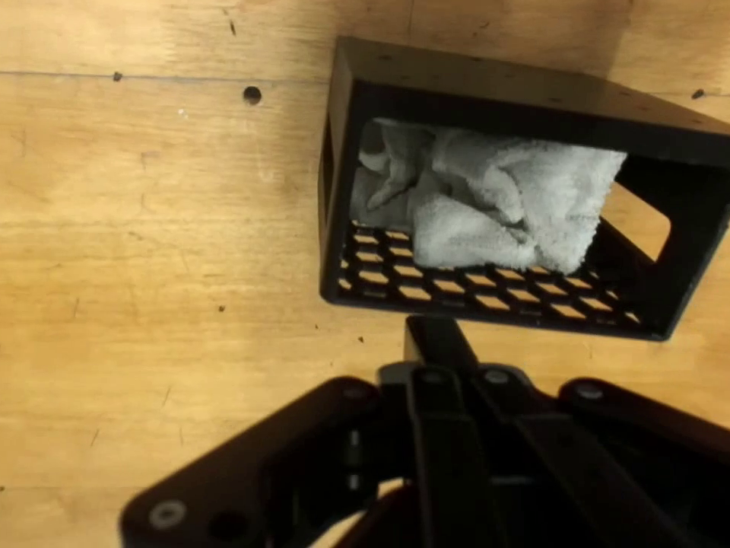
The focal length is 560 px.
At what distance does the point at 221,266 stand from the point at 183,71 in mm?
114

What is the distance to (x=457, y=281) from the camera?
24.4 centimetres

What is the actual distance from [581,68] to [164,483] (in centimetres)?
29.1

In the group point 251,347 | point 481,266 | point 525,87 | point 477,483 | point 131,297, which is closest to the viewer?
point 477,483

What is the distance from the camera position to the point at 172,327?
355mm

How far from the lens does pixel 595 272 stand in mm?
264

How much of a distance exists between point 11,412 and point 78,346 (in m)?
0.082

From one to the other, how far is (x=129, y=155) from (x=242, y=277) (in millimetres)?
95

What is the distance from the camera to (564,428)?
0.337 feet

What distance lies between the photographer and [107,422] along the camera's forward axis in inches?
15.34

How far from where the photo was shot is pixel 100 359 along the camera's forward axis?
1.193ft

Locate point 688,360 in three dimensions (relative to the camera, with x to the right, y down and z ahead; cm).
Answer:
(22.1, 5.9, 39.8)

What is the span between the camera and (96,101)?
286 mm

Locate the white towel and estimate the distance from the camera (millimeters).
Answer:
[489,201], 236 millimeters

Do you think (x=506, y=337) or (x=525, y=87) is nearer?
(x=525, y=87)

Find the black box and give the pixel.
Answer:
(550, 107)

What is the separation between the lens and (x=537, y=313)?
23.2cm

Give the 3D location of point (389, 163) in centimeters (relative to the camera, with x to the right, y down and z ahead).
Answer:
(1.2, -5.4, 27.6)

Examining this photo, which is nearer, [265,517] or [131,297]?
[265,517]
